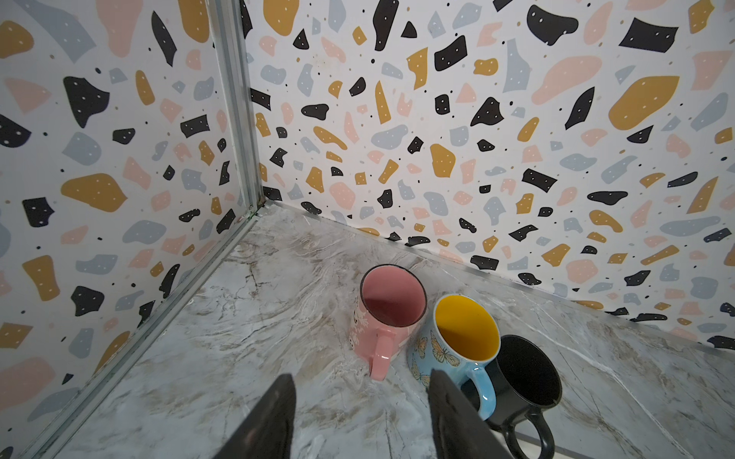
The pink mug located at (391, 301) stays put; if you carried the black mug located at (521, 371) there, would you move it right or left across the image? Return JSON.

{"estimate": "left"}

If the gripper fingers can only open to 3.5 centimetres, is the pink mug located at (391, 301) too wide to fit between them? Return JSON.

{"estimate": true}

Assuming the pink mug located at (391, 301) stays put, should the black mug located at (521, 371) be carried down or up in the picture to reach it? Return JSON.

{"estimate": "up"}

